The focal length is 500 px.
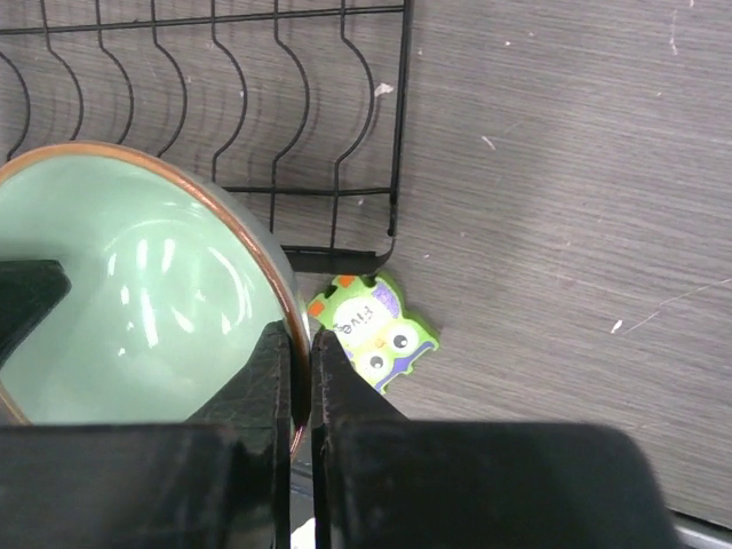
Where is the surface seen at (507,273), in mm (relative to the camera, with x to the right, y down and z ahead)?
(79, 0, 289)

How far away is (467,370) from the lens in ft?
0.99

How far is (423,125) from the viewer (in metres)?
0.28

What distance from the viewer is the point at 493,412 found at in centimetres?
30.6

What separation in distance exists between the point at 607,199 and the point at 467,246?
0.08 meters

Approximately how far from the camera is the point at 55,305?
0.529ft

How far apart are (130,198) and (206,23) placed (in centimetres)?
17.8

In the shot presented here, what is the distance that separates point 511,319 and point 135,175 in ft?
0.73

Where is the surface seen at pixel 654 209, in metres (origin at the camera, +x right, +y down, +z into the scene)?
(0.150, -0.034, 0.274)

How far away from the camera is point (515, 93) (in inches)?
10.66

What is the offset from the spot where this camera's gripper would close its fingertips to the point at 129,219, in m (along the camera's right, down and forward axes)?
(-0.059, -0.038, 0.006)

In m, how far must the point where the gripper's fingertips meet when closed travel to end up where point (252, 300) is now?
0.03

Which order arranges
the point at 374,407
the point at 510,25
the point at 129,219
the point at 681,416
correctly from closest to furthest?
the point at 374,407 → the point at 129,219 → the point at 510,25 → the point at 681,416

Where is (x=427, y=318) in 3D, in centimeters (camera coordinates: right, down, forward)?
(3.6, 2.6, 30.0)

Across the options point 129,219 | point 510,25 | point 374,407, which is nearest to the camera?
point 374,407

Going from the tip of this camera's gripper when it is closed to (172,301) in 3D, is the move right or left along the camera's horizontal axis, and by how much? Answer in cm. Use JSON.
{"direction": "left", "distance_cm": 4.9}

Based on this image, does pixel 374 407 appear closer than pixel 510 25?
Yes

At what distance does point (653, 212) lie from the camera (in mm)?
275

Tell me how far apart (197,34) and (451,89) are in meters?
0.15

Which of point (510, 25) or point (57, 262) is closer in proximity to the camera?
point (57, 262)

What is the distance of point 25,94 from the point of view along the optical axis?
299 millimetres

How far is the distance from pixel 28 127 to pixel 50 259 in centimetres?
21.2

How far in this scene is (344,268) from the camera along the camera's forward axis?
270 mm

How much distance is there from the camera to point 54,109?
0.30m

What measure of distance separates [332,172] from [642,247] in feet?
0.57

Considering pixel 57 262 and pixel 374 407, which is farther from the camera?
pixel 57 262

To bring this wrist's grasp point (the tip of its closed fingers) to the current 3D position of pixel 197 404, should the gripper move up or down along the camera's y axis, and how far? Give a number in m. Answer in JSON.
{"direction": "down", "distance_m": 0.025}
